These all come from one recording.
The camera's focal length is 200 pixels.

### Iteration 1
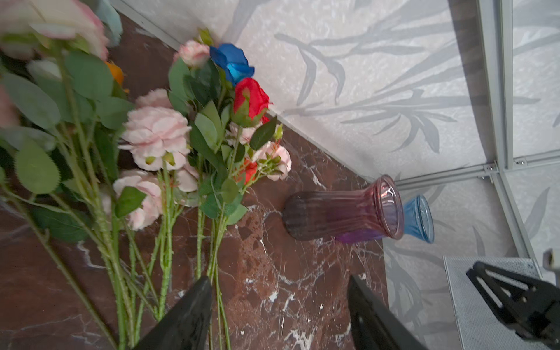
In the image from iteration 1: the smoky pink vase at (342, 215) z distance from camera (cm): 34.7
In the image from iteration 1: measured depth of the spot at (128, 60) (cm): 29.2

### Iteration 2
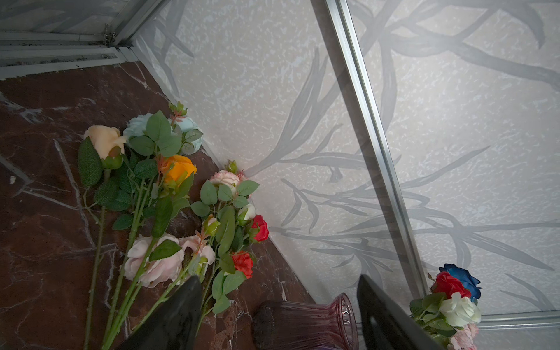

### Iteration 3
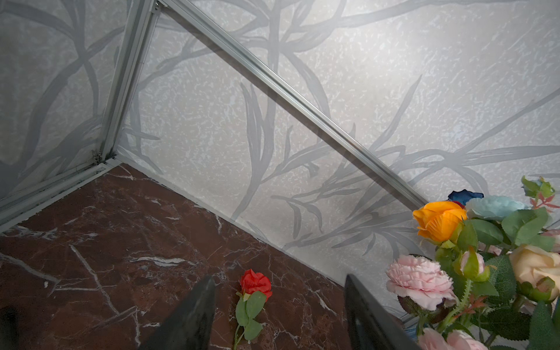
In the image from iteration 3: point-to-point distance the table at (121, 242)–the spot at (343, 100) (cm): 56.6
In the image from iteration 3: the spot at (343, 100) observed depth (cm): 48.7
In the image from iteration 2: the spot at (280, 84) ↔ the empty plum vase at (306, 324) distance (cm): 48.2
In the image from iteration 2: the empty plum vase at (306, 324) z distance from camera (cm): 40.6
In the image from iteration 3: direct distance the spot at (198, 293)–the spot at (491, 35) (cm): 67.7
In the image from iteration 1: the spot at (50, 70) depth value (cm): 17.9
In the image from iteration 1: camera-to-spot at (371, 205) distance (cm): 30.2
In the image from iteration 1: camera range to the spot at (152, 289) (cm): 23.4
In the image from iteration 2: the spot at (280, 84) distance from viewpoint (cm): 43.7
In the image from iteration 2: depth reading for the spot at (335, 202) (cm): 57.5
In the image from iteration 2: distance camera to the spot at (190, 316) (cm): 8.3
